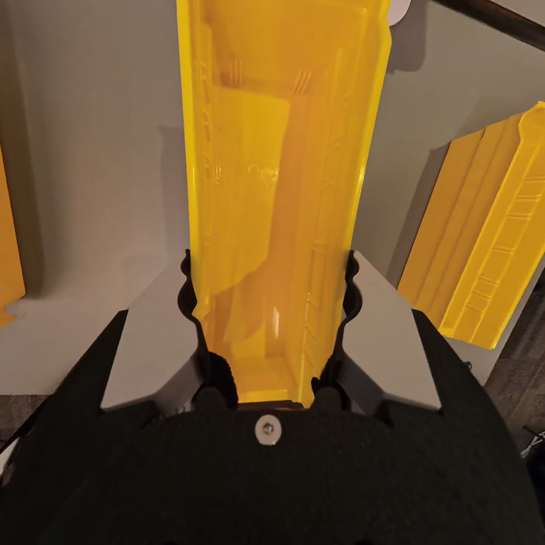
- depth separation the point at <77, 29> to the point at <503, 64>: 8 cm
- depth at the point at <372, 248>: 36 cm
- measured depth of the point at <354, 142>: 13 cm
